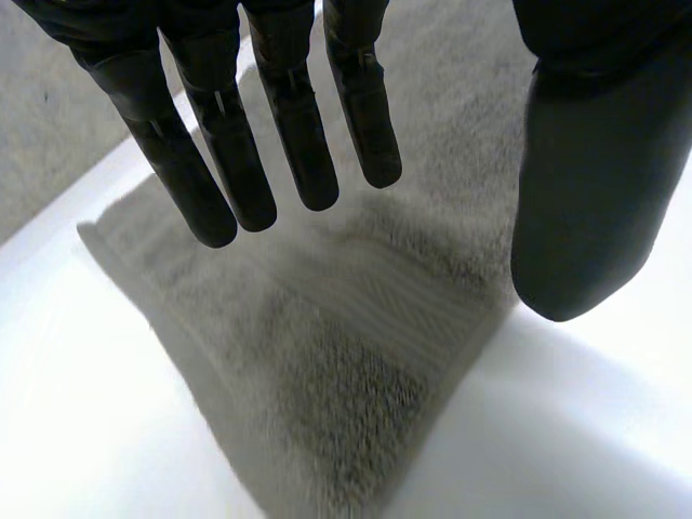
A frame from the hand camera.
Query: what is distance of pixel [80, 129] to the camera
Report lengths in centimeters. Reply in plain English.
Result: It's about 60.1 cm away.
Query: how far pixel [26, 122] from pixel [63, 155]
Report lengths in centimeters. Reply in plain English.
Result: About 5.6 cm apart.
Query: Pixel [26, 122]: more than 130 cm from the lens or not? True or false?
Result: False
